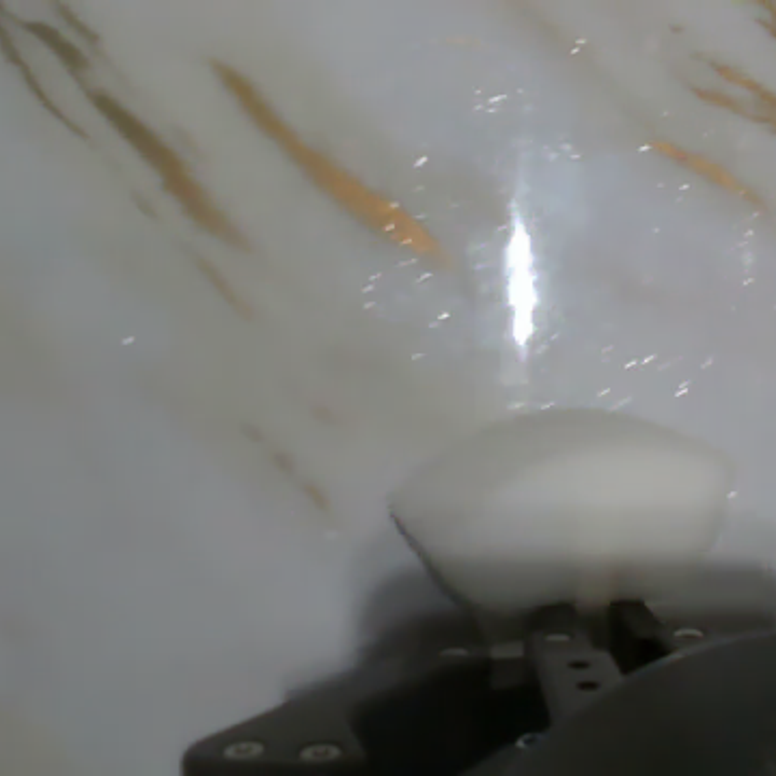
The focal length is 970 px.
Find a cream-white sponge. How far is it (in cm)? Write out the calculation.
Pixel: (563, 509)
Edges: (401, 526), (729, 489)
Size in pixels = sqrt((729 - 401)**2 + (526 - 489)**2) = 330 px
True size ~ 7.4 cm
Distance from the camera = focal length * true size / size in pixels = 970 * 7.4 / 330 = 21.8 cm
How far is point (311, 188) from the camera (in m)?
0.228
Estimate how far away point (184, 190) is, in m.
0.229
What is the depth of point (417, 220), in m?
0.227
